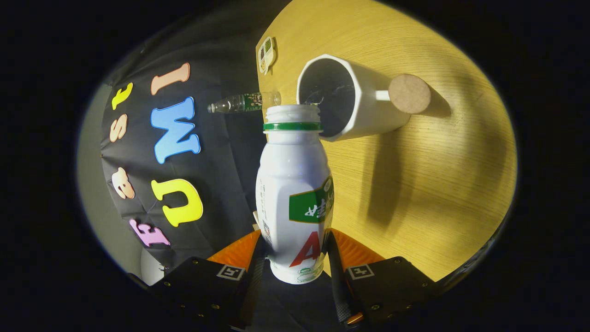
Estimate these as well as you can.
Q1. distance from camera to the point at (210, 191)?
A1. about 69.5 cm

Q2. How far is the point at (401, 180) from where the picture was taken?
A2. about 16.5 cm

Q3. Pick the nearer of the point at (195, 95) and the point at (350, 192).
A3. the point at (350, 192)

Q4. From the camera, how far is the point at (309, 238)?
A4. about 9.3 cm

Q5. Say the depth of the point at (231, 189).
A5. about 74.8 cm

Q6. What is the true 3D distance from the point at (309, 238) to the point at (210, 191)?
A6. about 77.9 cm

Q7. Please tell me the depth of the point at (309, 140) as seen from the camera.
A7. about 8.8 cm

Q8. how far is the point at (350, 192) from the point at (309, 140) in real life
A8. about 20.9 cm

